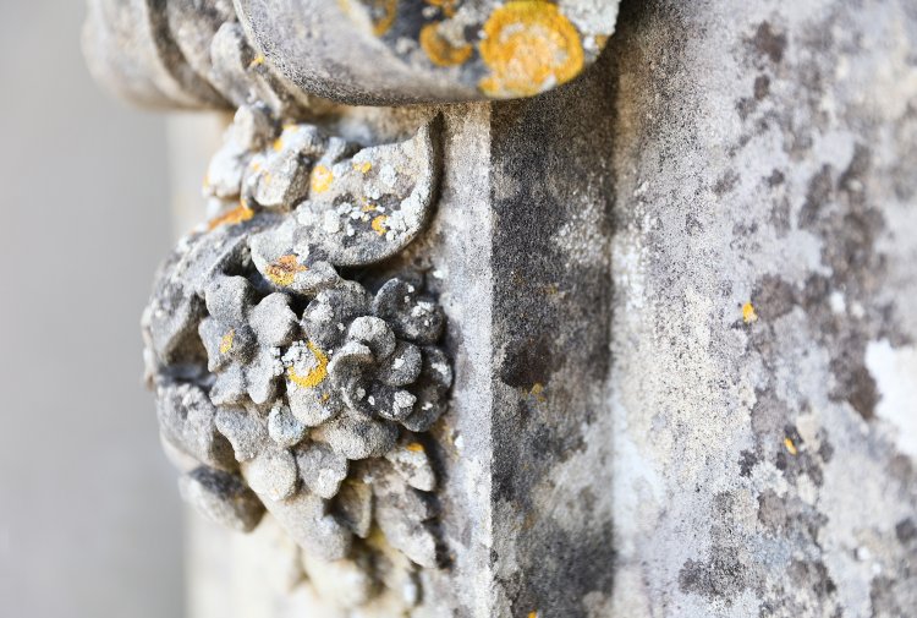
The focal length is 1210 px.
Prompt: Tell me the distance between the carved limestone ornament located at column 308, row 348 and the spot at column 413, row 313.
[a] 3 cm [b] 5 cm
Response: b

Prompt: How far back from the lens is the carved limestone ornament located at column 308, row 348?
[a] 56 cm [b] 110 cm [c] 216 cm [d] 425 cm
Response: a

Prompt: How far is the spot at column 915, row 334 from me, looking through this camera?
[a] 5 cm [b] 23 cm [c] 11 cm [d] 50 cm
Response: d

